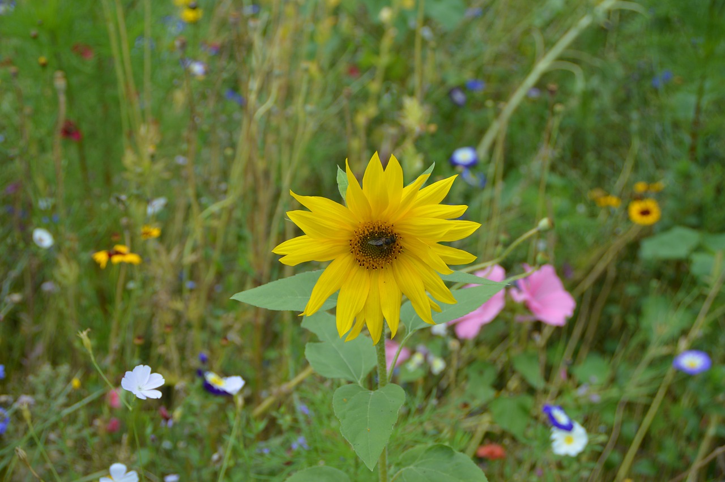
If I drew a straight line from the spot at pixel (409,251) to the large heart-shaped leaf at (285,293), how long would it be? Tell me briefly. Somewhere around 2.5 in.
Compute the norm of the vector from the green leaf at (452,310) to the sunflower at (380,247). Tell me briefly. Just about 2.1 in.
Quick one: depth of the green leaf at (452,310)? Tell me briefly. 17.1 in, roughly.
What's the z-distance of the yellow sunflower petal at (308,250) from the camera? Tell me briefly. Maybe 16.2 in.
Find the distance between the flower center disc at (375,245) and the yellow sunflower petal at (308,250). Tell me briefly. Looks like 1.3 in.
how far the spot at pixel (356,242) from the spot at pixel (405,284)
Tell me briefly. 1.3 in
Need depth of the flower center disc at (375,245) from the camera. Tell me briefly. Roughly 16.4 in from the viewpoint.
